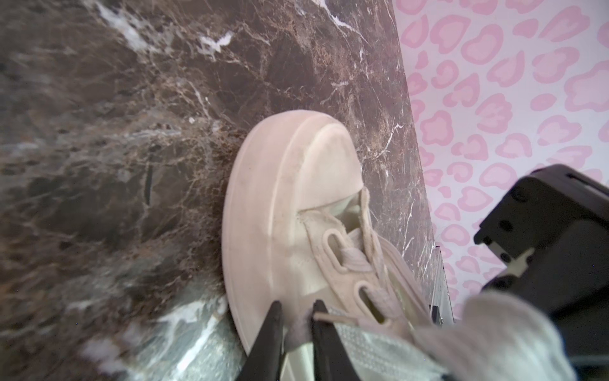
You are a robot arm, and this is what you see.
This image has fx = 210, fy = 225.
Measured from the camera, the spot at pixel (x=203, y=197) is 11.5 cm away.
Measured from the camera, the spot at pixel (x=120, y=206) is 8.8 cm away.
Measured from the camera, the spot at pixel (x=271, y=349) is 6.7 cm away.
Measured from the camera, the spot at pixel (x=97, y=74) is 8.7 cm away.
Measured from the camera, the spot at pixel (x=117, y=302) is 8.5 cm away.
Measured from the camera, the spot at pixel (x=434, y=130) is 59.7 cm away.
